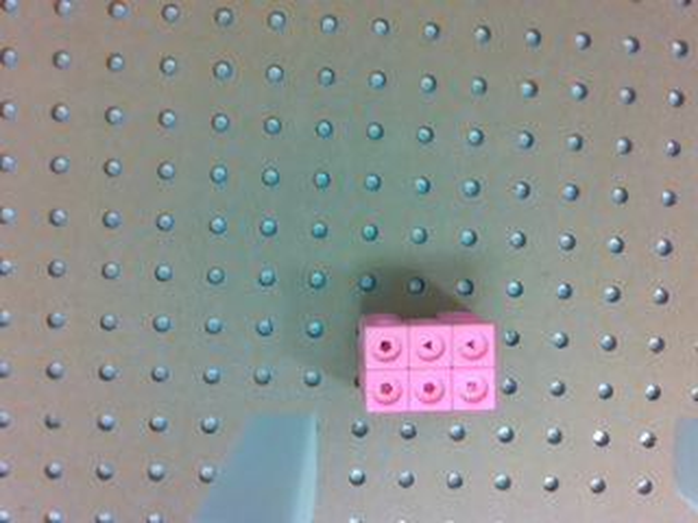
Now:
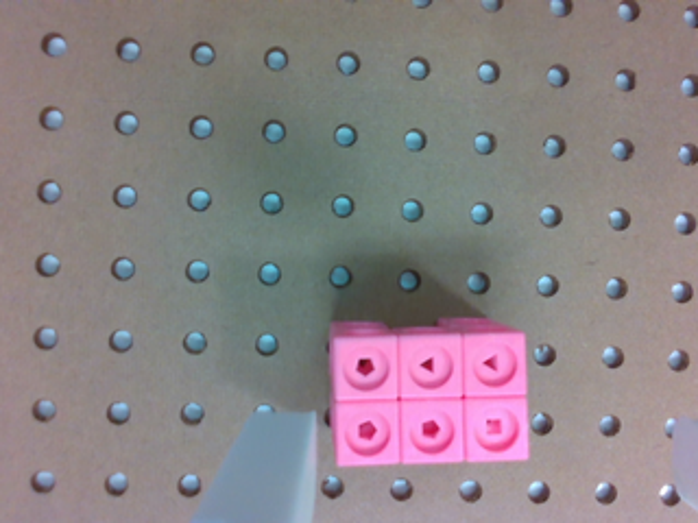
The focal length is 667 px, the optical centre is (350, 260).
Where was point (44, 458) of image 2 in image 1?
[161, 406]
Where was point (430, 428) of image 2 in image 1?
[429, 387]
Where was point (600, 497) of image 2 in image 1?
[551, 439]
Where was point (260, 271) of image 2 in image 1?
[310, 278]
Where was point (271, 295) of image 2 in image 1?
[318, 295]
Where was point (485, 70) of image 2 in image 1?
[473, 135]
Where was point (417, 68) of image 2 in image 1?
[424, 134]
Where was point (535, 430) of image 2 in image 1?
[504, 391]
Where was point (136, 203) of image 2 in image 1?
[225, 230]
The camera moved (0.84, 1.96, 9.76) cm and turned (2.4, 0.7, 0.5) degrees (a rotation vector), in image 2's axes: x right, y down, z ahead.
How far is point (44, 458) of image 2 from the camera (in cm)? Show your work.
Match in image 1: (161, 406)
Lens distortion: small
With the camera's turn undone = (161, 406) rotated by (-2.4, -0.7, -0.5) degrees = (152, 438)
Disparity in x = 152 - 44 = 108 px
Pixels from centre = 152 - 350 = -198 px
Depth = (focal length * move right - pixels from centre * move ahead) / disparity = (667 * 0.84 - (-198) * 9.76) / 108 = (560.28 - (-1932.48)) / 108 = 2492.76 / 108 = 23.1 cm
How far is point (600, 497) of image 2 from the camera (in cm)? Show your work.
Match in image 1: (551, 439)
Lens distortion: small
With the camera's turn undone = (551, 439) rotated by (-2.4, -0.7, -0.5) degrees = (546, 467)
Disparity in x = 546 - 600 = -54 px
Pixels from centre = 546 - 350 = 196 px
Depth = (focal length * move right - pixels from centre * move ahead) / disparity = (667 * 0.84 - 196 * 9.76) / (-54) = (560.28 - 1912.96) / (-54) = -1352.68 / (-54) = 25.0 cm
